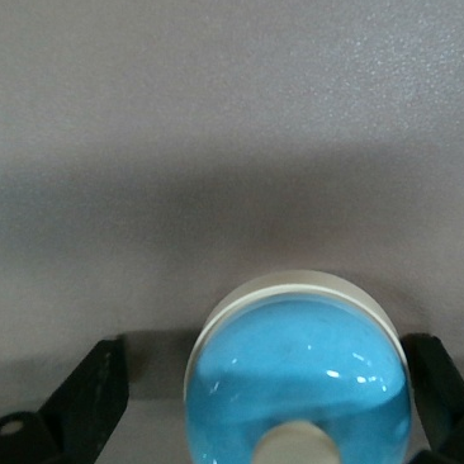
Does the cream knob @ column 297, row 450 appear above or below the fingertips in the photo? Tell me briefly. The cream knob @ column 297, row 450 appears below the fingertips in the photo.
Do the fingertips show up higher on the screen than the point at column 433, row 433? Yes.
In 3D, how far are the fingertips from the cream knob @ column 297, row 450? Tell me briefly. Distance is 5.9 cm.
